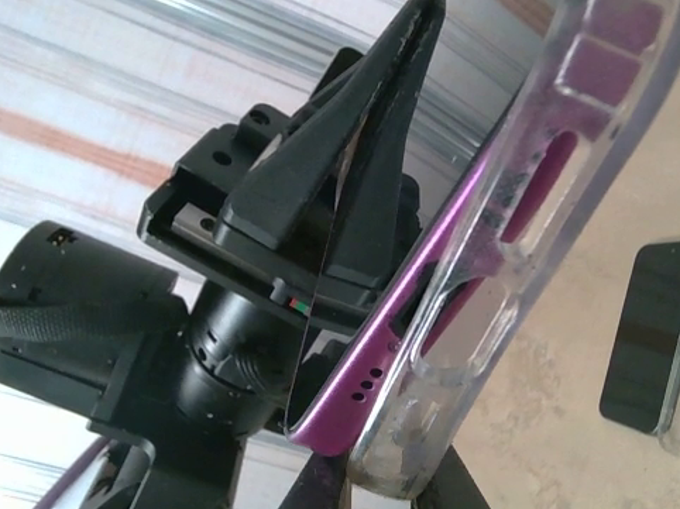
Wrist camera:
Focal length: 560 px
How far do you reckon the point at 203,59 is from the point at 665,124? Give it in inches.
23.8 in

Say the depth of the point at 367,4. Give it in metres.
I'd say 0.703 m.

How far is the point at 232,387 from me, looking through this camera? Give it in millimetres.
It's 225 mm away.

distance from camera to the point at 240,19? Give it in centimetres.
Somewhere near 79.8 cm.

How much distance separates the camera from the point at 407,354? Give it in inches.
2.8 in from the camera.

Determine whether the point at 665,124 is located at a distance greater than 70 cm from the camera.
no

